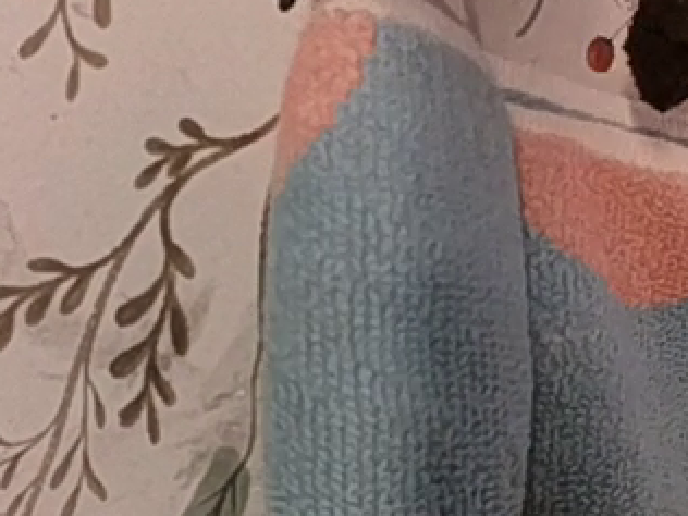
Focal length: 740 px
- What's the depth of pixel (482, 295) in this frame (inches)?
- approx. 3.5 in
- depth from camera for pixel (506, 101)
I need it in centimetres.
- approx. 11.6 cm
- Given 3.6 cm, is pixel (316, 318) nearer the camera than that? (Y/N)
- N
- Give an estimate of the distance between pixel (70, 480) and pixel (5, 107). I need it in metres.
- approx. 0.056 m
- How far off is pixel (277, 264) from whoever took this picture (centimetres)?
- approx. 8.7 cm
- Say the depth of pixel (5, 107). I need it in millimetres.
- approx. 104 mm
